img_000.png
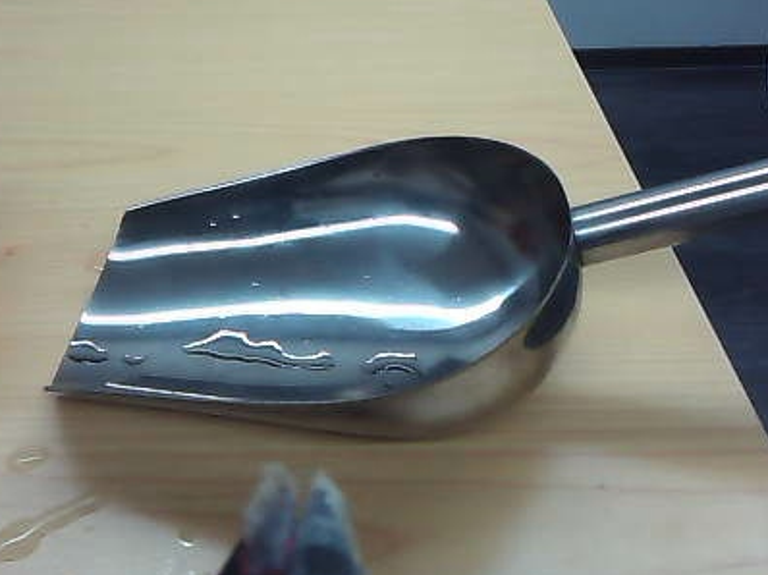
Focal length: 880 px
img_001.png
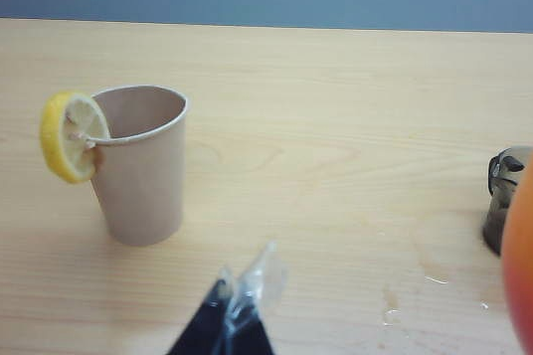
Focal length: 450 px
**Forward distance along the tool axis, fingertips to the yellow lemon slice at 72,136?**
I'd say 5.9 in.

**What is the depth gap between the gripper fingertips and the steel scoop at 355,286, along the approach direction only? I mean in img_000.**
Around 6.7 in to go.

